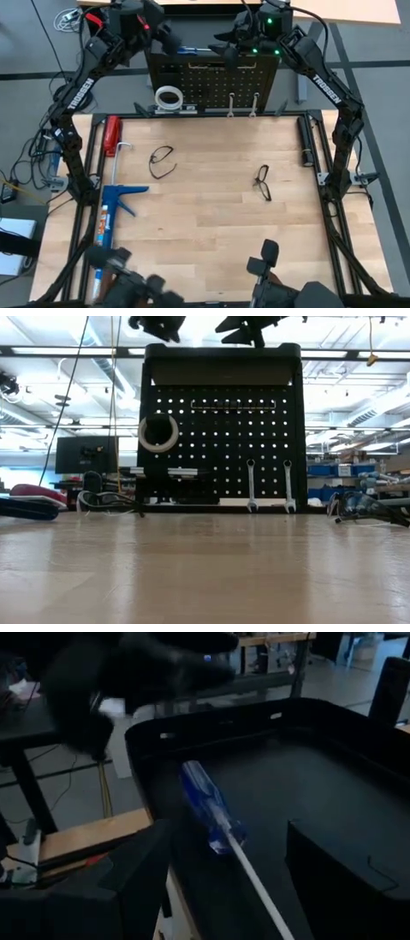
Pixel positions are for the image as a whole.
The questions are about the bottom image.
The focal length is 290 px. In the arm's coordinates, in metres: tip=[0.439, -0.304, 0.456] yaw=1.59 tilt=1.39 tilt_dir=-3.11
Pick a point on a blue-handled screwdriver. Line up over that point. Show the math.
Blue-handled screwdriver: pixel (211, 810)
Spot straight below the gripper: (226, 931)
Error right in the image: about -0.006 m
Error up in the image: about 0.074 m
Image right, in the arm's axes = (cos(yaw), sin(yaw)) = (cos(1.59), sin(1.59)) = (-0.019, 1.000)
Image up, in the arm's axes = (-sin(yaw), cos(yaw)) = (-1.000, -0.019)
Move = error right * image right + error up * image up = -0.006 * (-0.019, 1.000) + 0.074 * (-1.000, -0.019) = (-0.074, -0.007) m
New position = tip + move = (0.439, -0.304) + (-0.074, -0.007) = (0.365, -0.311) m
Length of the move = sqrt((-0.074)^2 + (-0.007)^2) = 0.074 m
Lined up before the move (within 0.02 m)? 0.074 >= 0.02, so no
